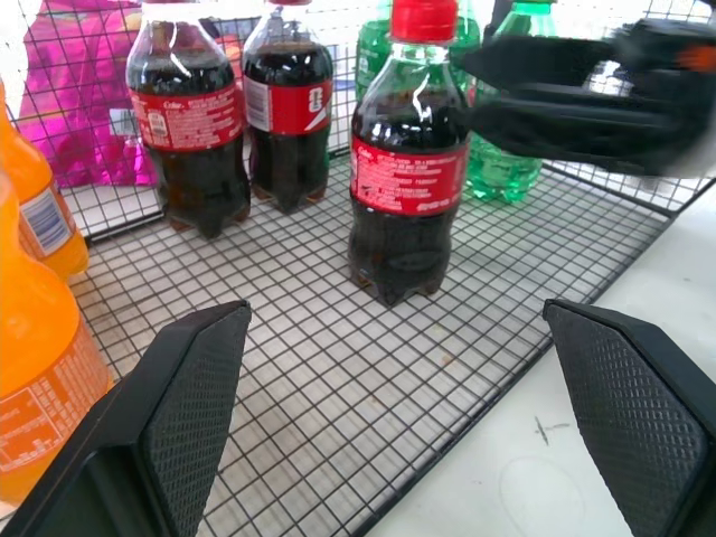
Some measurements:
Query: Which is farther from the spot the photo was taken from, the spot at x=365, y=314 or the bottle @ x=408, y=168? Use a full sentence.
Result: Between the spot at x=365, y=314 and the bottle @ x=408, y=168, the more distant from the lens is the spot at x=365, y=314.
